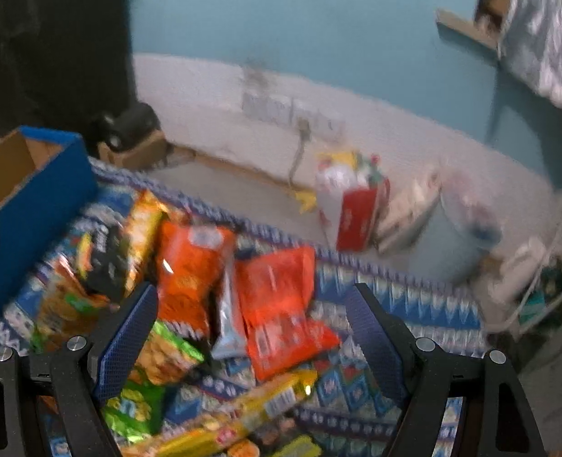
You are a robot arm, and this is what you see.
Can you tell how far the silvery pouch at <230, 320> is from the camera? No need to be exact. Close to 11 inches.
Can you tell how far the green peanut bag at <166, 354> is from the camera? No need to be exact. Close to 9 inches.
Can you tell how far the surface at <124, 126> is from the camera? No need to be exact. Close to 33 inches.
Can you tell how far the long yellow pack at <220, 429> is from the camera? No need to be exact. Close to 8 inches.
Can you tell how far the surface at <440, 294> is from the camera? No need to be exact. Close to 14 inches.
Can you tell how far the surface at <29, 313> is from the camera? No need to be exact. Close to 9 inches.
